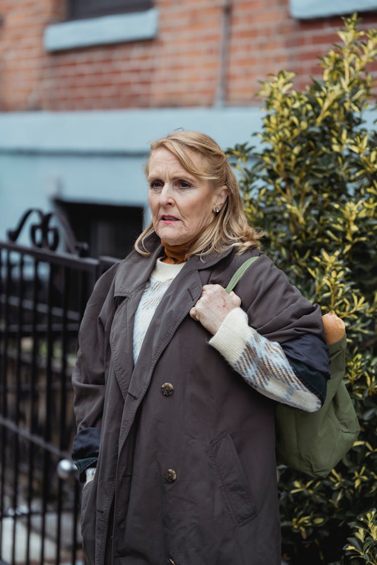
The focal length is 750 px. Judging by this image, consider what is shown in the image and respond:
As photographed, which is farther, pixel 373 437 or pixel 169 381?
pixel 373 437

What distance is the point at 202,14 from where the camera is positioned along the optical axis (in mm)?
5180

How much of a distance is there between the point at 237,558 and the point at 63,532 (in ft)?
9.79

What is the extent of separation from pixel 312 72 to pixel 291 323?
278cm

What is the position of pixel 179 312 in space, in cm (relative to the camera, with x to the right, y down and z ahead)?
(-3, 9, 219)

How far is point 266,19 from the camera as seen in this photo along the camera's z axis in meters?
4.76

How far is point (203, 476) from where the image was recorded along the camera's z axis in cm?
214

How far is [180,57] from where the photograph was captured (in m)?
5.37

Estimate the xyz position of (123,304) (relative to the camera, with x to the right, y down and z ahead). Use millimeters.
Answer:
(-207, 69, 2396)

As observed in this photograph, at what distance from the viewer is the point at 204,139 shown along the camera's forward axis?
2260mm

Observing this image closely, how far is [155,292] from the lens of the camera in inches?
93.0

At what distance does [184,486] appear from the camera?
84.8 inches

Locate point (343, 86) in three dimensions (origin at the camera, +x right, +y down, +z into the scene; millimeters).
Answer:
(608, -771, 2941)

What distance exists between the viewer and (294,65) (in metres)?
4.60

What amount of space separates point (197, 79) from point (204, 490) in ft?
12.2

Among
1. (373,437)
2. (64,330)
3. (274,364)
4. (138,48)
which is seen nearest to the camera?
(274,364)

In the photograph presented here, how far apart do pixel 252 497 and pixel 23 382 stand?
13.5 ft

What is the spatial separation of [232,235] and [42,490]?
202 cm

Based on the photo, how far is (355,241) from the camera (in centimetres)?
275

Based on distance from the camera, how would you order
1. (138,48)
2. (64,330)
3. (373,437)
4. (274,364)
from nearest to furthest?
(274,364), (373,437), (64,330), (138,48)

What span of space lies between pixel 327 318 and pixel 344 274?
575mm

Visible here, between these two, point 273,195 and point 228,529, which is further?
point 273,195

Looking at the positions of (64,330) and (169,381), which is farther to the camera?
(64,330)
